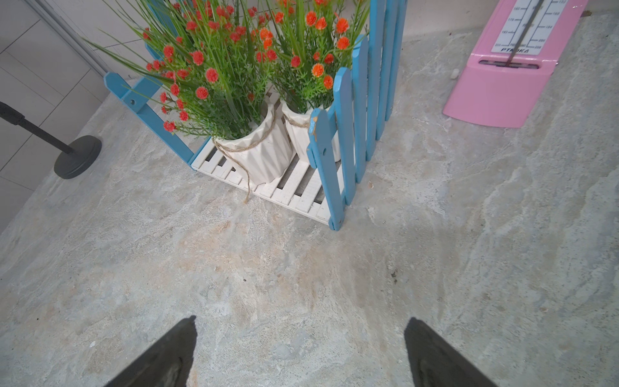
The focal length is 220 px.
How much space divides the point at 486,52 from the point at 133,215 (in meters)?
0.583

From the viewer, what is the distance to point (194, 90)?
20.9 centimetres

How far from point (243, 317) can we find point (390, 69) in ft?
1.096

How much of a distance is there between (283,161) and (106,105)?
0.679m

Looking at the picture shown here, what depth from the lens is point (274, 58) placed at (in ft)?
0.605

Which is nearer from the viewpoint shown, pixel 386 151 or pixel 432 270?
pixel 432 270

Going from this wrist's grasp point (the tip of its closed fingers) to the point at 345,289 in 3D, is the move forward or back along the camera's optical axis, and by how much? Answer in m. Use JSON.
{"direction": "forward", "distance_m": 0.160}

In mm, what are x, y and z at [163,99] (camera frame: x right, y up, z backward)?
(-135, 94, -213)

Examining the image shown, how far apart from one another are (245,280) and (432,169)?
0.286 metres

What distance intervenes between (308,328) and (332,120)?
0.210 meters

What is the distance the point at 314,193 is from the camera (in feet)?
0.979

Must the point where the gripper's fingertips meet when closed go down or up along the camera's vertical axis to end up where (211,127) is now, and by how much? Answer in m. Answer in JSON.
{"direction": "up", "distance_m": 0.125}

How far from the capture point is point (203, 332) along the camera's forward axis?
0.277 metres

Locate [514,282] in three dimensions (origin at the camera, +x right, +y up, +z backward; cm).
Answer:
(21.5, -7.4, -21.7)

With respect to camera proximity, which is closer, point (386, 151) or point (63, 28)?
point (386, 151)

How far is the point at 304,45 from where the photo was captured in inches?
7.79

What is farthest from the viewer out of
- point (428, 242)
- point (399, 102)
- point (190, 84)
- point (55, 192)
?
point (55, 192)

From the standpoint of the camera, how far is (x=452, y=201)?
26.5 cm

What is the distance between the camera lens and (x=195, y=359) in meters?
0.265

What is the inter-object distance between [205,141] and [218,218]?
150mm

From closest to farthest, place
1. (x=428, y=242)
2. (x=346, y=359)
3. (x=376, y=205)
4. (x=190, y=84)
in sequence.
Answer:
(x=190, y=84)
(x=346, y=359)
(x=428, y=242)
(x=376, y=205)

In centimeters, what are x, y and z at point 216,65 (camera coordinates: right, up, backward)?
(-7.0, 10.5, -17.9)

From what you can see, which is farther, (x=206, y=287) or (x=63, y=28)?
(x=63, y=28)

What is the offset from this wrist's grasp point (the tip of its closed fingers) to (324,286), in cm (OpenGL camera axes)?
(2.8, -4.5, -16.7)

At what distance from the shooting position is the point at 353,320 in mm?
239

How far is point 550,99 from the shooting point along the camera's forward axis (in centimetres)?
28.7

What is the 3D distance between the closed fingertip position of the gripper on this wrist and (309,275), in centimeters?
18.1
